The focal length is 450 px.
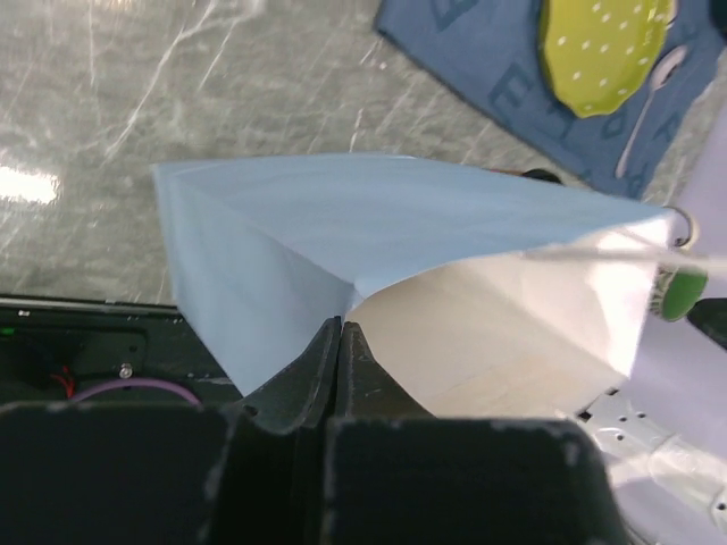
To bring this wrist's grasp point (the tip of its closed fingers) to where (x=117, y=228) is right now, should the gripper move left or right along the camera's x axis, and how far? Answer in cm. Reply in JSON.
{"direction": "left", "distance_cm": 19.2}

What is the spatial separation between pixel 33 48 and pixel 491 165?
0.43 meters

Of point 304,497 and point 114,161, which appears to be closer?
point 304,497

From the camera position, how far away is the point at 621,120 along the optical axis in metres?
0.58

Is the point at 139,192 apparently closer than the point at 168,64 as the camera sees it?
No

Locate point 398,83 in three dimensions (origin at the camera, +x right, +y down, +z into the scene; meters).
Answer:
(0.034, -0.182, 0.420)

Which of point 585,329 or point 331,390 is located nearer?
point 331,390

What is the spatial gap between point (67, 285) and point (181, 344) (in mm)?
107

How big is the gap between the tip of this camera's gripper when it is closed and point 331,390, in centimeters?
6.2

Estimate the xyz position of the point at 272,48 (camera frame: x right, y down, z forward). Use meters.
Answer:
(-0.073, -0.185, 0.360)

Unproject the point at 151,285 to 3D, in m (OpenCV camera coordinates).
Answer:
(-0.184, 0.009, 0.387)

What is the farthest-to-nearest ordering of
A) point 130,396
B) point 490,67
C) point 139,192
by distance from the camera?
point 490,67 → point 130,396 → point 139,192

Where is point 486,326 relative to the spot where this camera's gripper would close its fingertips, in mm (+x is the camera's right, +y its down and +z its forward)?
(92, 17, 157)

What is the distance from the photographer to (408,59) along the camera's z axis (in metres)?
0.42

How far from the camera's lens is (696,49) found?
58.7 cm

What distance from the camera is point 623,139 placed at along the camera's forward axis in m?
0.59

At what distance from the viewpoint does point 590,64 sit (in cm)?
50.8

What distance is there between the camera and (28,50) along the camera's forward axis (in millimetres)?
293

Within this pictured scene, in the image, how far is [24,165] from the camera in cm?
31.5

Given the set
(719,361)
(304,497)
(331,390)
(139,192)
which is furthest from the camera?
(719,361)

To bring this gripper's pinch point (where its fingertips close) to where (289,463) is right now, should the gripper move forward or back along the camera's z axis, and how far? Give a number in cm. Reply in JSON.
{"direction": "back", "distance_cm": 10.1}

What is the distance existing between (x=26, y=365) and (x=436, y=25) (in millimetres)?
439

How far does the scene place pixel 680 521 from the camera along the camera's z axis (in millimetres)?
699

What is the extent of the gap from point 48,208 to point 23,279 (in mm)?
61

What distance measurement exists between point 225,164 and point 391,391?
0.969ft

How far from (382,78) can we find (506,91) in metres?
0.15

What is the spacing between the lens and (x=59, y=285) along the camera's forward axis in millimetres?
354
